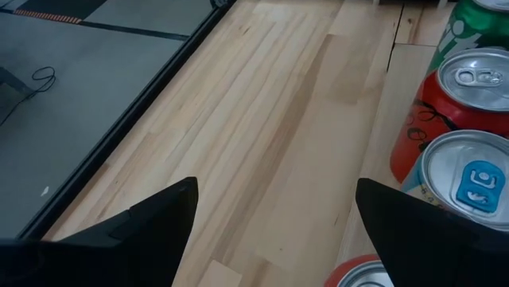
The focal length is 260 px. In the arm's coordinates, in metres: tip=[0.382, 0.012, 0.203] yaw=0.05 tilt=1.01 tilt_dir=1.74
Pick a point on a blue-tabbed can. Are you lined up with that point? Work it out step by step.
Blue-tabbed can: at (473, 179)
Spot straight below the gripper: (302, 280)
Gap right in the picture: about 0.090 m
Gap up in the picture: about 0.010 m
Picture right, in the arm's axes = (cos(yaw), sin(yaw)) = (cos(0.05), sin(0.05)) = (0.999, 0.050)
Picture up, in the arm's axes = (-sin(yaw), cos(yaw)) = (-0.050, 0.999)
Move = gap right * picture right + gap up * picture up = 0.090 * (0.999, 0.050) + 0.010 * (-0.050, 0.999) = (0.089, 0.014) m
Target = tip + move = (0.382, 0.012) + (0.089, 0.014) = (0.471, 0.026) m
Length of the move = sqrt(0.089^2 + 0.014^2) = 0.090 m
Lined up (within 0.02 m)? 0.090 >= 0.02, so no
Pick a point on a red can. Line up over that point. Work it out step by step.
Red can: at (466, 104)
Spot straight below the gripper: (302, 280)
Gap right in the picture: about 0.112 m
Gap up in the picture: about 0.062 m
Picture right, in the arm's axes = (cos(yaw), sin(yaw)) = (cos(0.05), sin(0.05)) = (0.999, 0.050)
Picture up, in the arm's axes = (-sin(yaw), cos(yaw)) = (-0.050, 0.999)
Move = gap right * picture right + gap up * picture up = 0.112 * (0.999, 0.050) + 0.062 * (-0.050, 0.999) = (0.109, 0.068) m
Target = tip + move = (0.382, 0.012) + (0.109, 0.068) = (0.491, 0.080) m
Length of the move = sqrt(0.109^2 + 0.068^2) = 0.128 m
Lined up before the move (within 0.02 m)? 0.128 >= 0.02, so no
